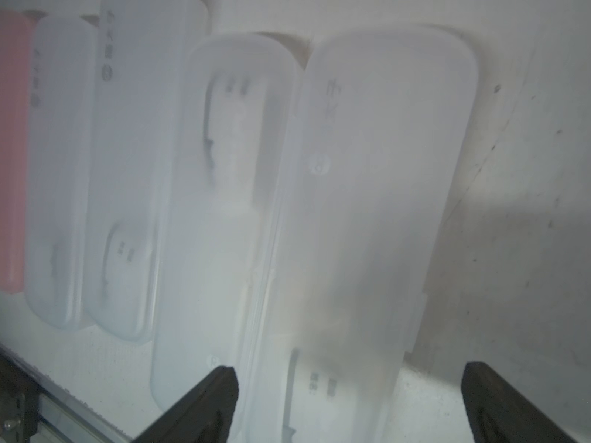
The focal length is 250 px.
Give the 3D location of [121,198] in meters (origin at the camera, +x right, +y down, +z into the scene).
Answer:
(-0.125, -0.016, 0.199)

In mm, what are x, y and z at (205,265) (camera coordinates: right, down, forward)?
(-57, 28, 171)

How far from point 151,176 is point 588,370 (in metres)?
0.25

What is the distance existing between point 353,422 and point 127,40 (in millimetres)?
269

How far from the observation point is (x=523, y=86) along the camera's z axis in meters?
0.09

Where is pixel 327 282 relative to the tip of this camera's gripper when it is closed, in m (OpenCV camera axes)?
(0.001, -0.022, 0.040)

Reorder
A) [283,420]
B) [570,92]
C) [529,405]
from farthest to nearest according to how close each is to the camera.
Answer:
[283,420] > [570,92] > [529,405]

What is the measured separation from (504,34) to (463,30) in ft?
0.05

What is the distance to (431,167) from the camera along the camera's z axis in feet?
0.36

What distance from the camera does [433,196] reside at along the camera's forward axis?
0.11 m

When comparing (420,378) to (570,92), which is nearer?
(570,92)

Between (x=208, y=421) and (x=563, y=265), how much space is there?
5.63 inches

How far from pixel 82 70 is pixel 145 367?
21.6 cm

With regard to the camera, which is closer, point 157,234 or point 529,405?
point 529,405

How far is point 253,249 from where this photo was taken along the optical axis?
15.4 cm

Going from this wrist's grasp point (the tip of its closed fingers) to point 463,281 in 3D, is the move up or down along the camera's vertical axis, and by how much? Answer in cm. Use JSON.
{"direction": "up", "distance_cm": 2.8}

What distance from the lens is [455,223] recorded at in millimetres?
105

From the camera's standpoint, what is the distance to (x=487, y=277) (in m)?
0.10

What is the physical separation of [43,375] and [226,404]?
0.29 metres

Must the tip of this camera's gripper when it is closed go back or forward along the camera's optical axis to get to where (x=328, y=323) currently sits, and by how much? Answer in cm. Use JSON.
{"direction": "forward", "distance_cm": 4.0}

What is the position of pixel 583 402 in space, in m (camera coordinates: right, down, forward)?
(0.118, 0.069, 0.086)

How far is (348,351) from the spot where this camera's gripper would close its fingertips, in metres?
0.04

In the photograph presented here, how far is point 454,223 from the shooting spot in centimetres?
10.5

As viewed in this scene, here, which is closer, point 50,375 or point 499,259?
point 499,259

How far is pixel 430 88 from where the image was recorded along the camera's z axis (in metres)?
0.11

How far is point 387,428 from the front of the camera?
12.2cm

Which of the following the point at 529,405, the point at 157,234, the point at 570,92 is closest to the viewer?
the point at 529,405
